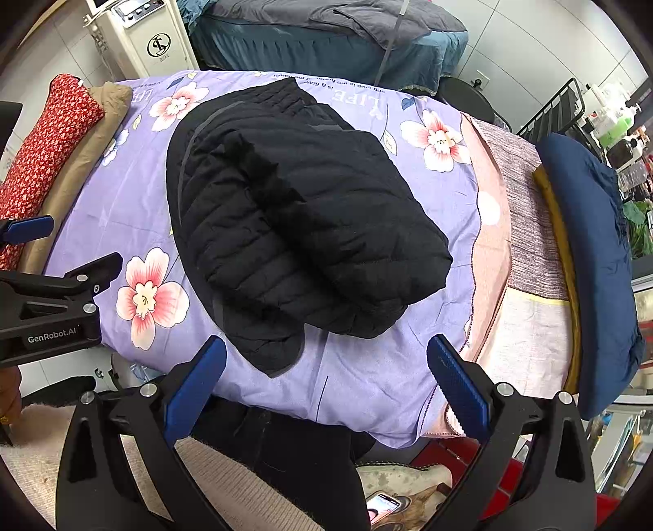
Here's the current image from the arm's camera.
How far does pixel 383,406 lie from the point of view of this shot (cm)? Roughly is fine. 34
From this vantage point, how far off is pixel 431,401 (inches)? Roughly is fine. 13
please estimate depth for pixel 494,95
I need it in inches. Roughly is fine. 34
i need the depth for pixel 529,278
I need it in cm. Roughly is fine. 37
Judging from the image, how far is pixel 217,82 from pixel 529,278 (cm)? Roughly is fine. 81
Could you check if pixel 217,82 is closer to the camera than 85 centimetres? yep
